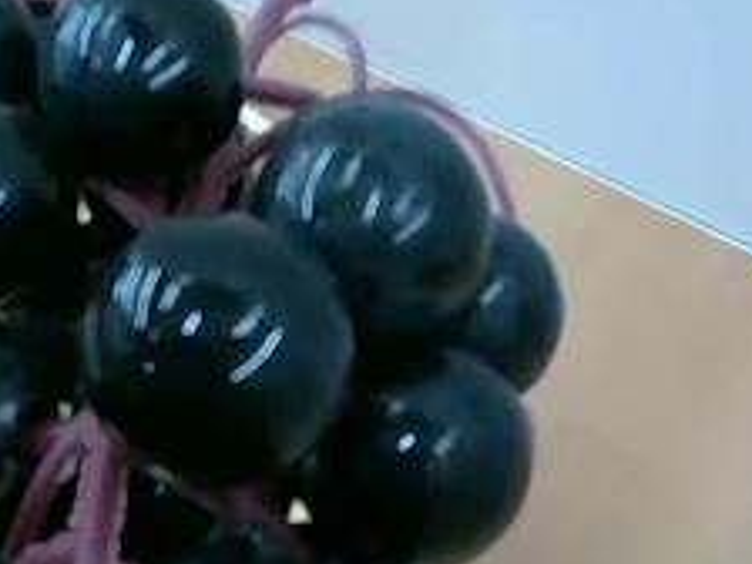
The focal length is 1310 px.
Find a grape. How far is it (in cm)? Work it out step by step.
Position in the image: (162, 397)
Opposite edges: (127, 246), (311, 447)
Apparent size = √((311 - 127)² + (447 - 246)²) = 273 px
Physical size ≈ 2.1 cm
Depth = focal length × physical size / apparent size = 1310 × 2.1 / 273 = 10.1 cm
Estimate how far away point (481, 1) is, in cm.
34.5
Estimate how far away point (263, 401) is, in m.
0.100
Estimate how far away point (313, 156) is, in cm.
11.0
